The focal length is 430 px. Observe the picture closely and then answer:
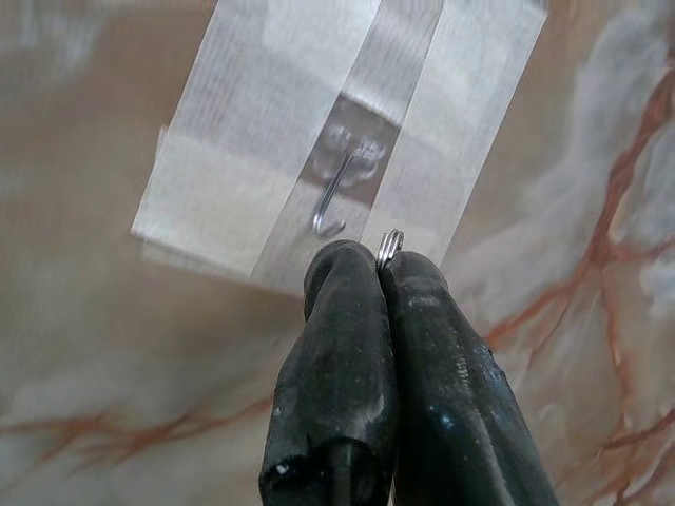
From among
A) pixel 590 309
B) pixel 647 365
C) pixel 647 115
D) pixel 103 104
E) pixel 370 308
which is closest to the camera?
pixel 370 308

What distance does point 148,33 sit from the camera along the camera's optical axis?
9.0cm

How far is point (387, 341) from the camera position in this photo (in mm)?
64

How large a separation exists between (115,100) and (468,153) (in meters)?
0.099

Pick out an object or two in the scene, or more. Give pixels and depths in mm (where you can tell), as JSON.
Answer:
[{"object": "small silver key ring", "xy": [389, 245]}, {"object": "small metal hook", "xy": [329, 194], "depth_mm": 120}]

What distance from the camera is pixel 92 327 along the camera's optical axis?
0.363 feet

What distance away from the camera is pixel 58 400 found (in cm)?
11.6

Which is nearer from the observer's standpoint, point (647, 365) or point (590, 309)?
point (590, 309)

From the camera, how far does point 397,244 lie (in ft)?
0.417

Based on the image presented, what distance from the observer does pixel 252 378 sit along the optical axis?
138mm

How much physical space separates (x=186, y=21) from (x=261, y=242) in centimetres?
5.6

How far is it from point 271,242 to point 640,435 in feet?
0.986

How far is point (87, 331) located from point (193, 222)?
40 millimetres

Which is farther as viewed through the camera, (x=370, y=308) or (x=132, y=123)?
(x=132, y=123)

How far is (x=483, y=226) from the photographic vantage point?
148 millimetres

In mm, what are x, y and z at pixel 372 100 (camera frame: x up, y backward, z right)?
(39, -114, 10)

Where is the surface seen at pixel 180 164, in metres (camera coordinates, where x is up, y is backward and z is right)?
(0.020, -0.103, -0.038)

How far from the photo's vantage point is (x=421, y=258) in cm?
10.6
